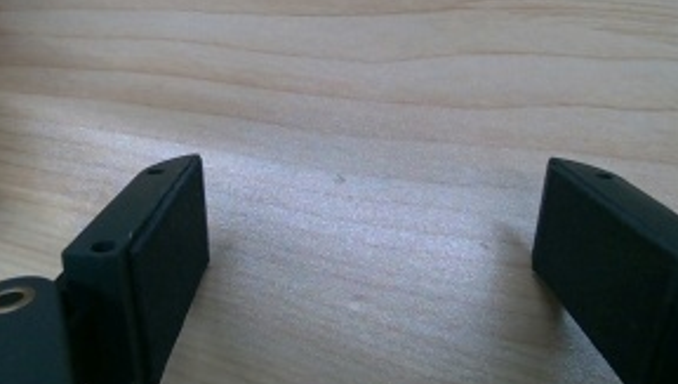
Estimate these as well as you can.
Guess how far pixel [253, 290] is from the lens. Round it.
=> 0.10 m.
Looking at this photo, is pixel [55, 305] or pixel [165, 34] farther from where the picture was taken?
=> Pixel [165, 34].
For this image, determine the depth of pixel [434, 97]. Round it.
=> 0.12 m.
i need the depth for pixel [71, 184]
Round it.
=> 0.11 m.
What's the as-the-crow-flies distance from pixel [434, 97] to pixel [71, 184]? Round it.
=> 0.08 m.
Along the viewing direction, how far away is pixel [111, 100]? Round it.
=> 0.12 m.
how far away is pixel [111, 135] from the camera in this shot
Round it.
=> 0.12 m.
